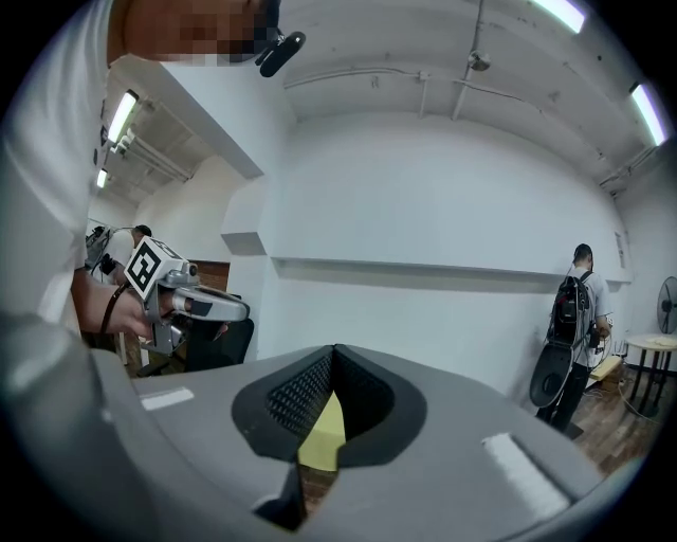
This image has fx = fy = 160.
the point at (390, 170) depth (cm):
103
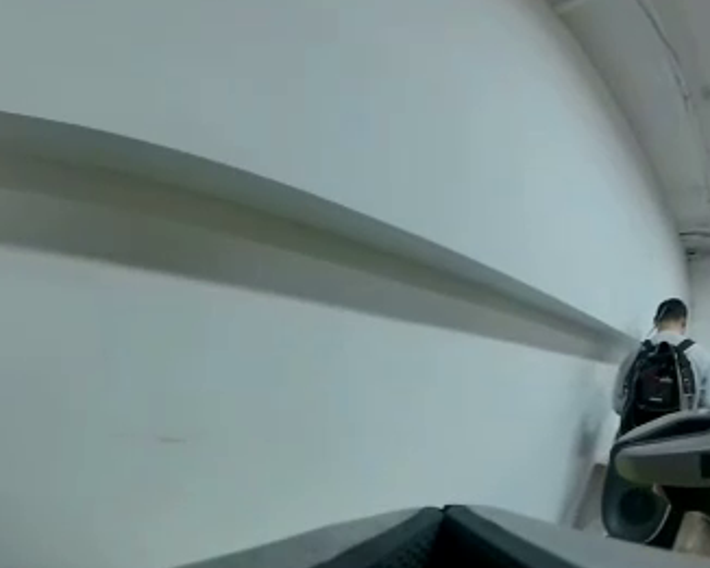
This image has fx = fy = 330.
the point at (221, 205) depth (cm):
61
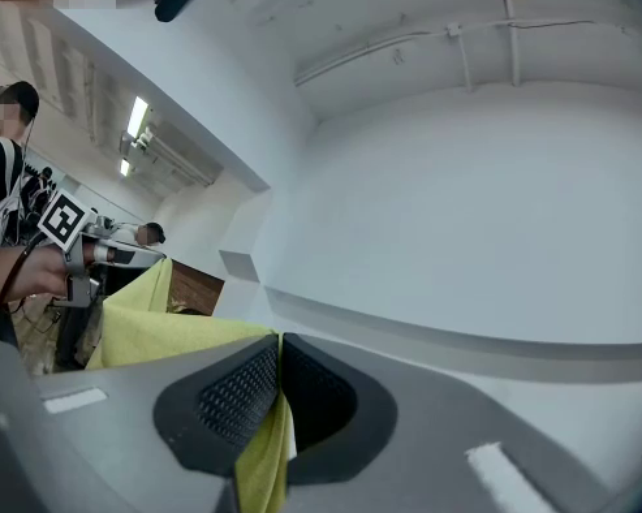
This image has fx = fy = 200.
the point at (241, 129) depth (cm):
103
